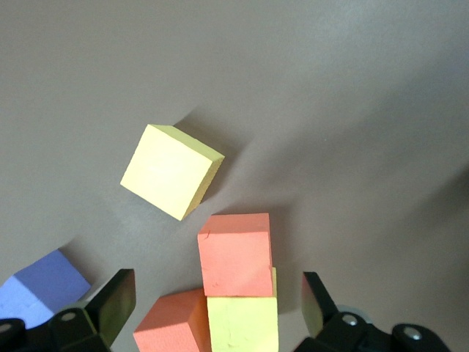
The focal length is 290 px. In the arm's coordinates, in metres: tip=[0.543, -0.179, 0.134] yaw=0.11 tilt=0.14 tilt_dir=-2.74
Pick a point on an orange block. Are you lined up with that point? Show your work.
Orange block: pixel (233, 241)
Going straight down, the gripper lands at: (238, 238)
Gap right in the picture ≈ -0.004 m
Gap up in the picture ≈ -0.004 m
Picture right, in the arm's axes = (cos(yaw), sin(yaw)) = (cos(0.11), sin(0.11)) = (0.994, 0.110)
Picture up, in the arm's axes = (-sin(yaw), cos(yaw)) = (-0.110, 0.994)
Move = gap right × picture right + gap up × picture up = -0.004 × (0.994, 0.110) + (-0.004) × (-0.110, 0.994) = (-0.004, -0.004) m
Target = tip + move = (0.543, -0.179) + (-0.004, -0.004) = (0.539, -0.183) m
Distance to move = √((-0.004)² + (-0.004)²) = 0.006 m
Lined up (within 0.02 m)? 0.006 < 0.02, so yes
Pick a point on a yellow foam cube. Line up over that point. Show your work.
Yellow foam cube: pixel (243, 323)
Going straight down, the gripper lands at: (238, 238)
Gap right in the picture ≈ 0.002 m
Gap up in the picture ≈ -0.083 m
Picture right, in the arm's axes = (cos(yaw), sin(yaw)) = (cos(0.11), sin(0.11)) = (0.994, 0.110)
Picture up, in the arm's axes = (-sin(yaw), cos(yaw)) = (-0.110, 0.994)
Move = gap right × picture right + gap up × picture up = 0.002 × (0.994, 0.110) + (-0.083) × (-0.110, 0.994) = (0.011, -0.082) m
Target = tip + move = (0.543, -0.179) + (0.011, -0.082) = (0.554, -0.261) m
Distance to move = √(0.011² + (-0.082)²) = 0.083 m
Lined up before the move (within 0.02 m)? 0.083 ≥ 0.02, so no
